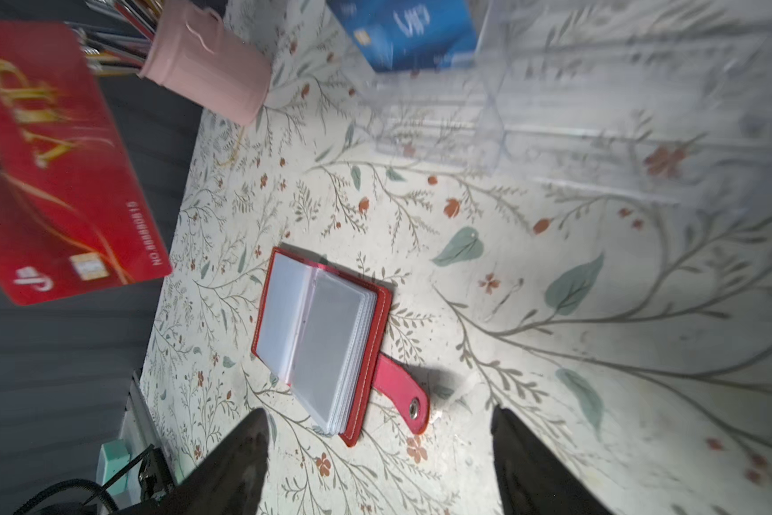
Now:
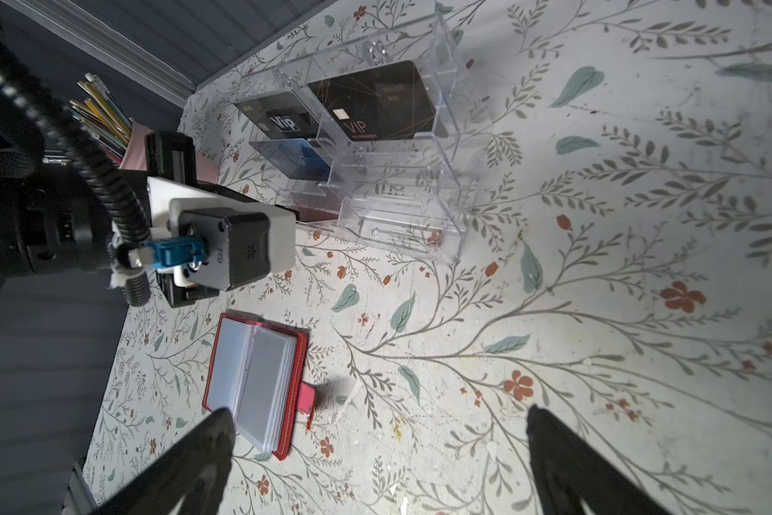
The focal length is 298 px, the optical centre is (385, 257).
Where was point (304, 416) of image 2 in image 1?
[382, 399]
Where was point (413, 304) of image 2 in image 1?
[598, 273]
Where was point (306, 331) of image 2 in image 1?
[390, 286]
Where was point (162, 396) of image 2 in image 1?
[209, 329]
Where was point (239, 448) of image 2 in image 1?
[292, 413]
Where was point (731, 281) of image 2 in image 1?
out of view
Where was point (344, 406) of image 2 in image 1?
[447, 402]
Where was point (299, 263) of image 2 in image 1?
[381, 191]
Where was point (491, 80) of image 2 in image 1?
out of view
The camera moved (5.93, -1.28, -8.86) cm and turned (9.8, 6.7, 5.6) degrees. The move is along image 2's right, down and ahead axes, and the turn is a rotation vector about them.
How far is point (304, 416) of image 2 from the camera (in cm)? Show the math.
In image 1: (382, 399)
Lens distortion: small, but non-square pixels can throw off triangulation
Depth by eye ~ 26.8 cm
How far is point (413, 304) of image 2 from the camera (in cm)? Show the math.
In image 1: (598, 273)
Lens distortion: small
Corrected for the turn = (598, 273) rotated by (-9.8, -6.7, -5.6) degrees = (555, 304)
Disparity in x = 555 - 413 = 142 px
Pixels from centre = 555 - 385 = 170 px
Depth = (focal length * move right - pixels from centre * move ahead) / disparity = (298 * 5.93 - 170 * (-8.86)) / 142 = (1767.14 - (-1506.2)) / 142 = 3273.34 / 142 = 23.1 cm
